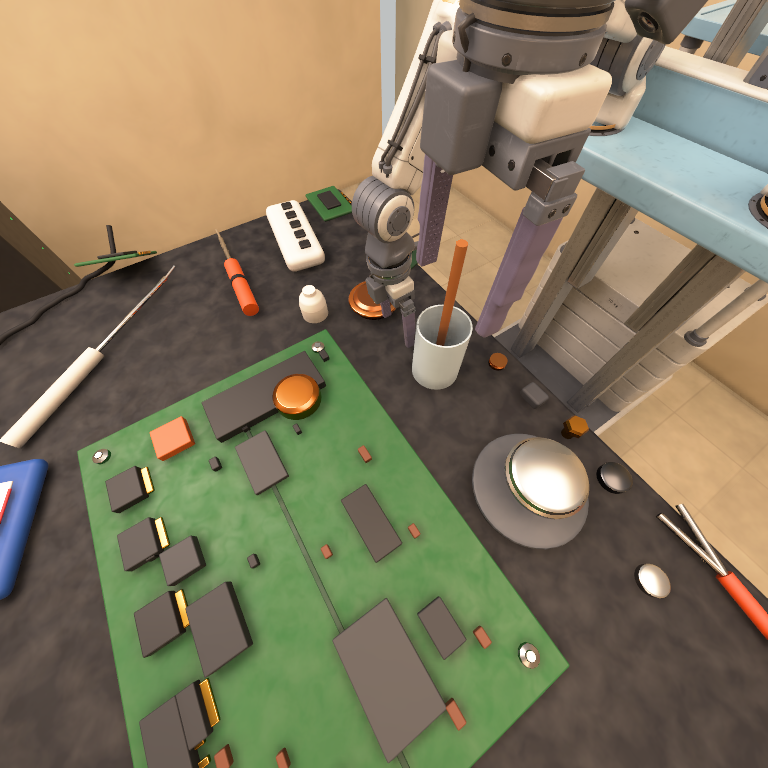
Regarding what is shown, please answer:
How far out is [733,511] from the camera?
1.25 meters

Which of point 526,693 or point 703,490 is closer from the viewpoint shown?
point 526,693

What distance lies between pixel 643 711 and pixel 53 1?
2.54 metres

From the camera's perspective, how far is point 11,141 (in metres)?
1.40

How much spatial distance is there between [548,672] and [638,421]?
136.4cm

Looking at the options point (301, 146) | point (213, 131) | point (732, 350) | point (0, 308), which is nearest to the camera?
point (0, 308)

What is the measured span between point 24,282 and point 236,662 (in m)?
1.57

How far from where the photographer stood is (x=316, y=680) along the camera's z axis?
17.19 inches

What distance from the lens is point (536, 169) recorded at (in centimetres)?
15.6

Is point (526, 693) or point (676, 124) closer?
point (526, 693)

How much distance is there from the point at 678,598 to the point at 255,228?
120.0cm

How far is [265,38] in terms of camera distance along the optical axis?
159.6cm

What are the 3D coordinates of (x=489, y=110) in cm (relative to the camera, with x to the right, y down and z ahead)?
(4.8, -12.4, 14.9)

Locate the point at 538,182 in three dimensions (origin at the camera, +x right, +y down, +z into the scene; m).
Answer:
(0.074, -0.097, 0.157)

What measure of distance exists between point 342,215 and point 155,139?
4.686 feet

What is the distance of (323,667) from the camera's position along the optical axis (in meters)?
0.44

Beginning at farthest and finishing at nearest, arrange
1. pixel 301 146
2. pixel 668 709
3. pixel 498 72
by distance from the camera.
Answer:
pixel 301 146
pixel 668 709
pixel 498 72

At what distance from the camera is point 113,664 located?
45.6 centimetres

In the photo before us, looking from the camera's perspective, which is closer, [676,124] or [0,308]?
[676,124]

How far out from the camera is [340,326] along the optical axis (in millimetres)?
755

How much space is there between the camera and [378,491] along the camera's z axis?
558 millimetres

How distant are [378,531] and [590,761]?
1.205 feet

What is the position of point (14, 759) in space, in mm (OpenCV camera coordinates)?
(-463, 470, 411)
